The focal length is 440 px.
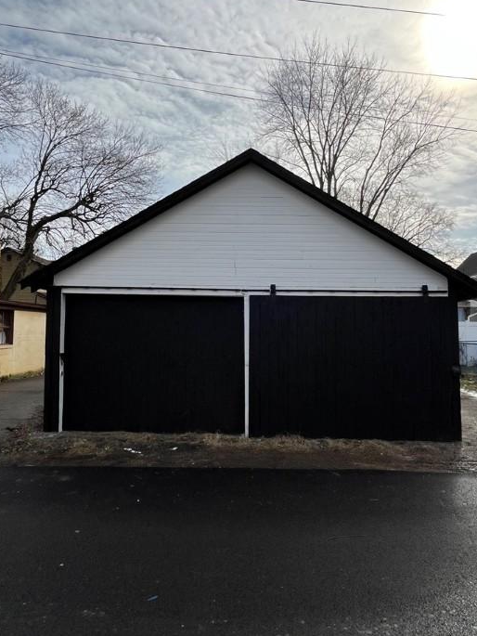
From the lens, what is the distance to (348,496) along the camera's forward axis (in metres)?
5.08

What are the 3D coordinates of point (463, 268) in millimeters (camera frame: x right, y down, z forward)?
(22073, -4855, 42937)

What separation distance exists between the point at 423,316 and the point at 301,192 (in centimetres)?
305

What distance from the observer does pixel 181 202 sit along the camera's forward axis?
7.83m

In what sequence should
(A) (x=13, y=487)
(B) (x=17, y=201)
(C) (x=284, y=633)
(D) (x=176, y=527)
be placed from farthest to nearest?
1. (B) (x=17, y=201)
2. (A) (x=13, y=487)
3. (D) (x=176, y=527)
4. (C) (x=284, y=633)

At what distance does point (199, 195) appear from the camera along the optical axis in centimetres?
785

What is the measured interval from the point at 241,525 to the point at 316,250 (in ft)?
16.1

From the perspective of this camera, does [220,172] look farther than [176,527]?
Yes

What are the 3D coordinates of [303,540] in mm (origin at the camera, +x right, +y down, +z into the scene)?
(583, 1976, 3994)

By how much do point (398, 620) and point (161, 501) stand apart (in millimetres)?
2726

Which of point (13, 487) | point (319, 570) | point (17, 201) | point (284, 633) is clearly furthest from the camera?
point (17, 201)

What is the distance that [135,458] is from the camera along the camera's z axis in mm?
6487

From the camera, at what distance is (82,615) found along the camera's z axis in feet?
9.68

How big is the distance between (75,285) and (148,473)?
372 cm

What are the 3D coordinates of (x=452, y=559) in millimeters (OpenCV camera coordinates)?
(1759, 1979, 3675)

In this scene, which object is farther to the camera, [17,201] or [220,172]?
[17,201]

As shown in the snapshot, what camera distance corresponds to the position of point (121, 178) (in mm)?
25209

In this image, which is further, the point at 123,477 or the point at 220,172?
the point at 220,172

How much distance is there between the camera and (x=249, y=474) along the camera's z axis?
5803 mm

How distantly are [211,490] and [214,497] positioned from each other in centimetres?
21

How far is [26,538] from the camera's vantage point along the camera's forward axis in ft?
13.3

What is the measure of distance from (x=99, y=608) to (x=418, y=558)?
2493 millimetres

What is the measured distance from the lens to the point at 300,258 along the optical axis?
25.6 feet
